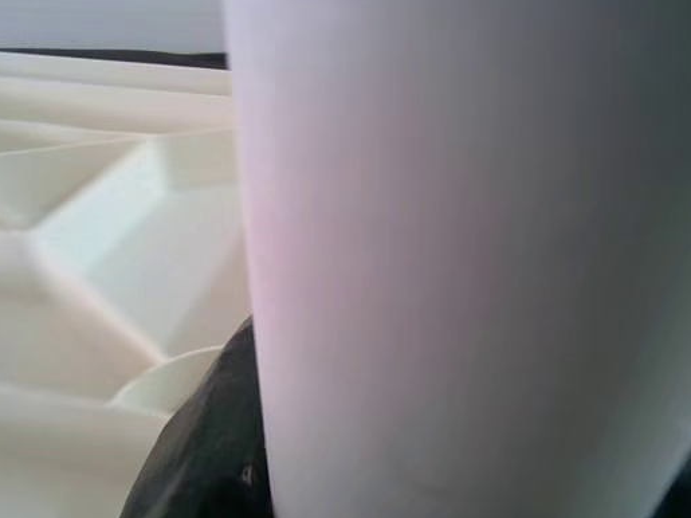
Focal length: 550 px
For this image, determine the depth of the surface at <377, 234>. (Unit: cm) about 5.2 centimetres
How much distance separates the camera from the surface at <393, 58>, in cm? about 4.5 centimetres
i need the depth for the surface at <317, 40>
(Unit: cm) about 4.9 centimetres
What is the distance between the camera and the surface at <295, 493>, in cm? about 5.9 centimetres
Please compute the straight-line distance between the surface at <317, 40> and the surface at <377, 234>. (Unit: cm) about 1.8 centimetres
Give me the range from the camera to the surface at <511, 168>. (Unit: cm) about 4.5 centimetres
